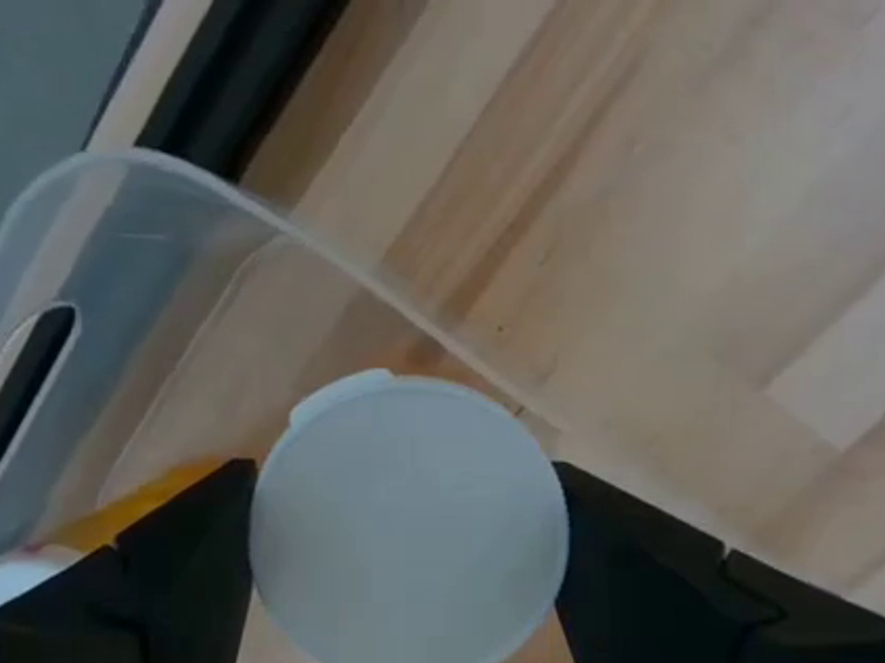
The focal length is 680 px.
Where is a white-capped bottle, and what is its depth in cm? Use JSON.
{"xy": [406, 530], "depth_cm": 9.4}
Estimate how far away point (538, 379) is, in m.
0.163
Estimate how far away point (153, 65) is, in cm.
15.2
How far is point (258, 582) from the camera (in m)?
0.098
